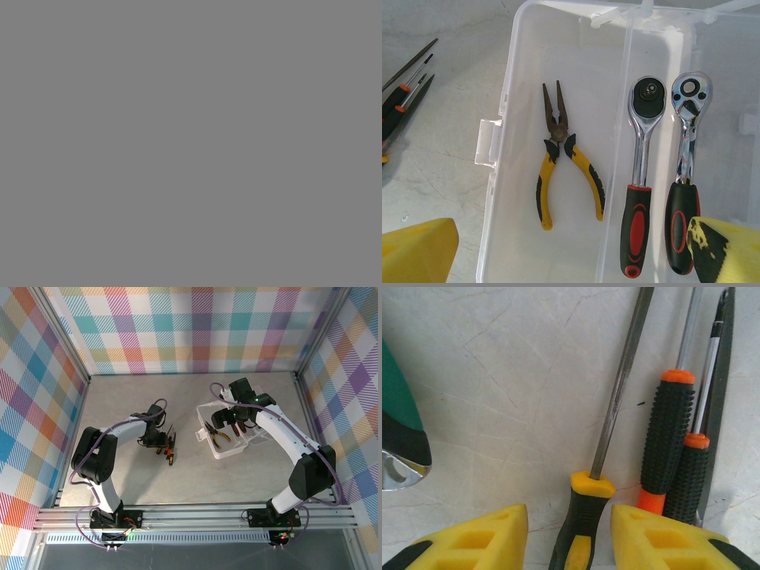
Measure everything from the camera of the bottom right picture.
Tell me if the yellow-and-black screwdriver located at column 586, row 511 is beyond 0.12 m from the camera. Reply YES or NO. NO
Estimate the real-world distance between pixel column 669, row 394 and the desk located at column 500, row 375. 0.060 m
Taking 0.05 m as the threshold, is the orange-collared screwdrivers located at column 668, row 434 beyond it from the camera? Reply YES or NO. YES
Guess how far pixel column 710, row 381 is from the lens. 0.086 m
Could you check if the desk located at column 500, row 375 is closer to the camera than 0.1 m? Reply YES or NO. YES
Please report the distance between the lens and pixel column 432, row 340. 0.075 m
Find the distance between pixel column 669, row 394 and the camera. 0.081 m
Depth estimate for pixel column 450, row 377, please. 0.079 m
